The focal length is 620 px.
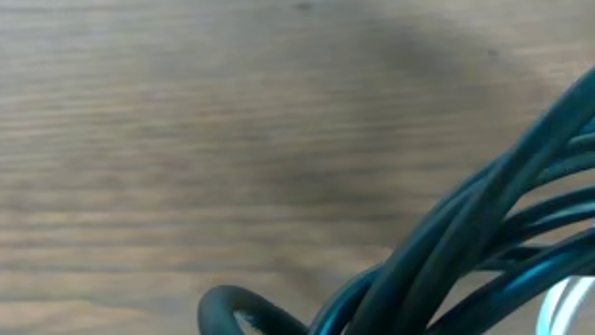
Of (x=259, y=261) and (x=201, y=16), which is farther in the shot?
(x=201, y=16)

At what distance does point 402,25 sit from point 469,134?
0.082 m

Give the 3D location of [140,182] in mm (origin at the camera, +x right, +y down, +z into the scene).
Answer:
(-85, 9, 347)

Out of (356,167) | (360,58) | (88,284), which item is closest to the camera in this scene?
(88,284)

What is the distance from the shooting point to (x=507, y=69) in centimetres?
37.5

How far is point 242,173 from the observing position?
0.349 metres

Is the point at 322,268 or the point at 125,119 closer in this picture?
the point at 322,268

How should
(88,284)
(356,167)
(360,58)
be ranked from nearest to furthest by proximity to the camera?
(88,284)
(356,167)
(360,58)

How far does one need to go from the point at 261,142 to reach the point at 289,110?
0.026m

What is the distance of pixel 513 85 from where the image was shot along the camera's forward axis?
0.371 metres

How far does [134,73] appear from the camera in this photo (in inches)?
14.73

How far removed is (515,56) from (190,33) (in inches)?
7.86

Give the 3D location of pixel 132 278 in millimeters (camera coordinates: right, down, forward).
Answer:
(-85, 58, 326)

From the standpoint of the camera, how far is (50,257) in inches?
13.03

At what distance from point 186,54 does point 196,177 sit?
0.261 feet

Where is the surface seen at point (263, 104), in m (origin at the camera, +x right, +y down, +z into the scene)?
(-0.019, -0.036, 0.366)

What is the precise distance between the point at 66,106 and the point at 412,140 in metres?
0.199

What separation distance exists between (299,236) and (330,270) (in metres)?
0.025

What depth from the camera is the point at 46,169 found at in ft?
1.149

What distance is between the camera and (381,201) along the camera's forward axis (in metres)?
0.342

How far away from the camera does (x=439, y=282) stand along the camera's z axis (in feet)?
0.288

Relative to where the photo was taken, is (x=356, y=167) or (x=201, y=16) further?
(x=201, y=16)

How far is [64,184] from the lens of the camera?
0.347m
